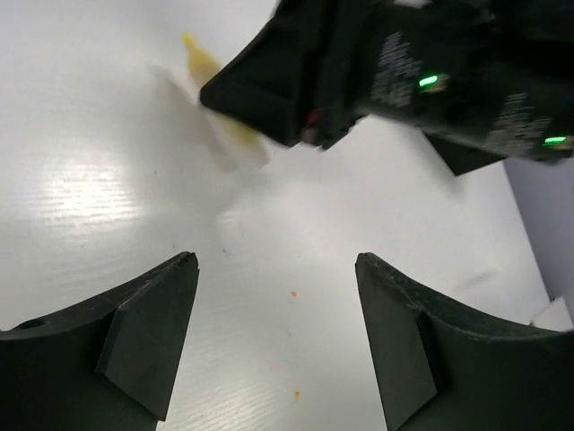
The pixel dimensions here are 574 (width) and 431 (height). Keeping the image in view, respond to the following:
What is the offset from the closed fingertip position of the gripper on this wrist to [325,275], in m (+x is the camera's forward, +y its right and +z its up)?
(0.137, 0.035, -0.028)

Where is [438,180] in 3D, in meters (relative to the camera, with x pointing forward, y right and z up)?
(0.458, 0.195, 0.052)

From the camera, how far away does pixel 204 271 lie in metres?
0.221

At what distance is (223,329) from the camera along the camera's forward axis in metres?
0.219

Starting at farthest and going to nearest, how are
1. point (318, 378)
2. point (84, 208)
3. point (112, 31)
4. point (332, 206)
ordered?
1. point (332, 206)
2. point (318, 378)
3. point (112, 31)
4. point (84, 208)

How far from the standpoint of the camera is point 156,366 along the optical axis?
4.18 inches

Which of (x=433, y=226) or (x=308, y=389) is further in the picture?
(x=433, y=226)

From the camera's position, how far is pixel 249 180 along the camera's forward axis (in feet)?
0.864

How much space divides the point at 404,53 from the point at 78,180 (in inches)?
6.97

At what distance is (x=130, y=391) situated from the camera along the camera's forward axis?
9.0 cm

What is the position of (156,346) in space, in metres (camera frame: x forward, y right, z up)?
(0.106, -0.040, -0.038)

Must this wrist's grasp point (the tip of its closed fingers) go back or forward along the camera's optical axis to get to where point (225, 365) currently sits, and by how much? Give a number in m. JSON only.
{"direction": "forward", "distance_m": 0.064}

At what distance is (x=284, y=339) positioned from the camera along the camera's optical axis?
0.245 meters

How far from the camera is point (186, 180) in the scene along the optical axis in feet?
0.756

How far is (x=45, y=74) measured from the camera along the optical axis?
0.632 feet

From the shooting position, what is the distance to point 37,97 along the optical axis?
0.187 metres

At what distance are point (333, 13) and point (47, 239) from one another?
175mm

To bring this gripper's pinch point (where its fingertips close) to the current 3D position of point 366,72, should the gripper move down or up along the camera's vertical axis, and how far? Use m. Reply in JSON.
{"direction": "up", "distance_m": 0.085}

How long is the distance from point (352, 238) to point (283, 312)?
0.104 metres

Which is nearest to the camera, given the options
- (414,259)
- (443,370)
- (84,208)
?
(443,370)

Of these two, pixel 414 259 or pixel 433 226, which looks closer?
pixel 414 259

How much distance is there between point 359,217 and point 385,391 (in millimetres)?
234

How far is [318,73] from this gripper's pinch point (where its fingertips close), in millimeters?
95

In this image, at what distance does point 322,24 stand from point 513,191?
0.624 metres

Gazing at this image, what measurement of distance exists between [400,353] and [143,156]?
0.612 feet

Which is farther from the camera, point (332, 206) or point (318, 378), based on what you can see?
point (332, 206)

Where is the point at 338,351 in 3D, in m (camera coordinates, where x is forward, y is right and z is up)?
(0.274, 0.038, -0.102)
